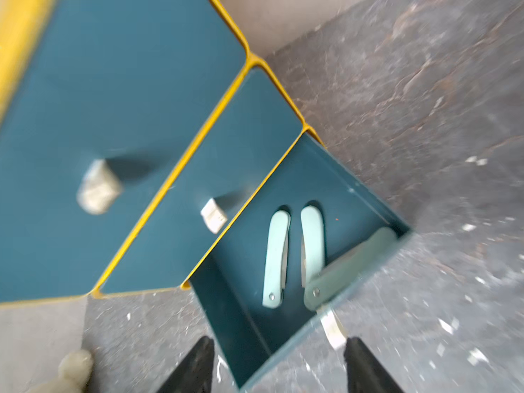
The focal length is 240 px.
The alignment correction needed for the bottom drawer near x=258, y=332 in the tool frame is 2.8 cm to the left and 14.1 cm down.
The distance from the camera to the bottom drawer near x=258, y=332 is 26.3 cm.
